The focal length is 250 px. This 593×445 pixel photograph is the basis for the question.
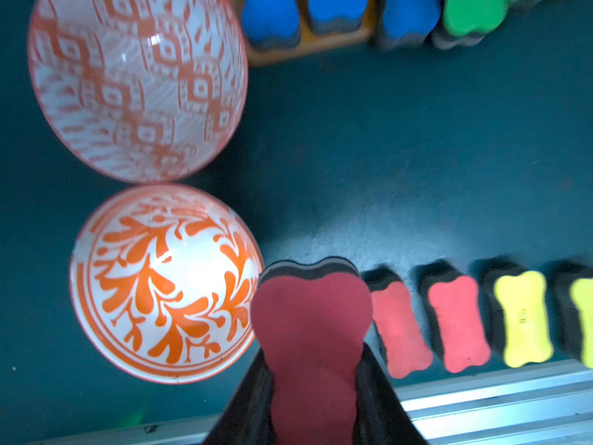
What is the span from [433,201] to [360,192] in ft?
0.194

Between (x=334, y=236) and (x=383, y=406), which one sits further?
(x=334, y=236)

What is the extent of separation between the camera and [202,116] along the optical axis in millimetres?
161

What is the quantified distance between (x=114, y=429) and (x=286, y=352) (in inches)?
10.61

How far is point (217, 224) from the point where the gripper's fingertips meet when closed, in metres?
0.108

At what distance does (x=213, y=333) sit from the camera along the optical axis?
0.185 metres

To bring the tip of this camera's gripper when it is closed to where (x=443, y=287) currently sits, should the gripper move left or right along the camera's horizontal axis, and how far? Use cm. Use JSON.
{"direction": "right", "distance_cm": 10.6}

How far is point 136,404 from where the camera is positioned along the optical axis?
234mm

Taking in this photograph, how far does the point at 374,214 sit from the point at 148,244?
168 millimetres

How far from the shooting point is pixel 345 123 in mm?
189

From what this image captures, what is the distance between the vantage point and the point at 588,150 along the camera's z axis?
0.179 metres

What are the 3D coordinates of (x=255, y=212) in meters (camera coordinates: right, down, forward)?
(-0.032, -0.008, 0.203)

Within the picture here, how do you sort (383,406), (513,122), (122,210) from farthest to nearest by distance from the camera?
(513,122)
(122,210)
(383,406)

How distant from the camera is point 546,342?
0.185 metres

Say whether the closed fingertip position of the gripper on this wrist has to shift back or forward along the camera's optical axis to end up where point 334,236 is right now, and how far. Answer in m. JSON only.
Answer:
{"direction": "forward", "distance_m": 0.106}

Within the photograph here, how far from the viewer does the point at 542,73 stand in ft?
0.569

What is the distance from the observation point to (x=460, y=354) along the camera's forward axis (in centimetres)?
19.1

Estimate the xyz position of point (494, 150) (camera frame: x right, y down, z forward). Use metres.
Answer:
(0.157, -0.054, 0.184)

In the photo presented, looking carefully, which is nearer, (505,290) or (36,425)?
(505,290)

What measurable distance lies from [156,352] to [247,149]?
0.146 meters

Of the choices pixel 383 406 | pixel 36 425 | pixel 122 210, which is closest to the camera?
pixel 383 406

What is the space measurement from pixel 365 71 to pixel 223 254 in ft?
0.545

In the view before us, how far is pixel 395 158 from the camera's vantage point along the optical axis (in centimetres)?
19.0

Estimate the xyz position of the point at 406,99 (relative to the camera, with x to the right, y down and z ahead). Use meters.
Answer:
(0.085, -0.089, 0.183)

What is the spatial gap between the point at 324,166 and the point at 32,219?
236mm

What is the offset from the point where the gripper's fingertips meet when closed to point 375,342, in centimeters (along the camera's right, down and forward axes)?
(6.0, 4.7, 11.4)

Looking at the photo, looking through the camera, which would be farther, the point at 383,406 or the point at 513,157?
the point at 513,157
